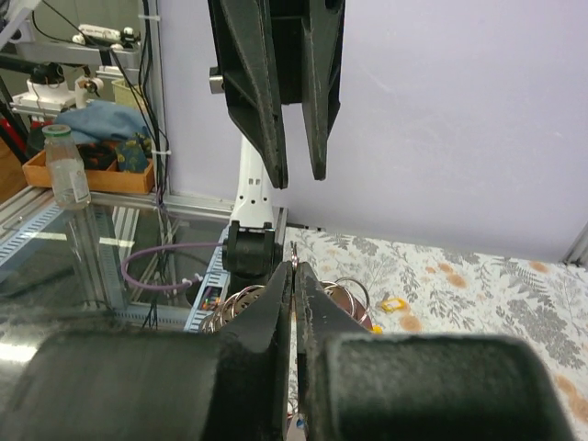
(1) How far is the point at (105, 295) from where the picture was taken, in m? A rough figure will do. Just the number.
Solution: 0.58
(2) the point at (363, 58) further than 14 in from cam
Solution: yes
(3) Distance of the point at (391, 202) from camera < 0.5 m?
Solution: no
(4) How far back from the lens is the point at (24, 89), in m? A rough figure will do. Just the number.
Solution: 1.34
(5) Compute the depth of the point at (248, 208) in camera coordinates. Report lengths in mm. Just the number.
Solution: 519
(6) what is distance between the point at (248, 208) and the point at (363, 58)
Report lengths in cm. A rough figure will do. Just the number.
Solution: 39
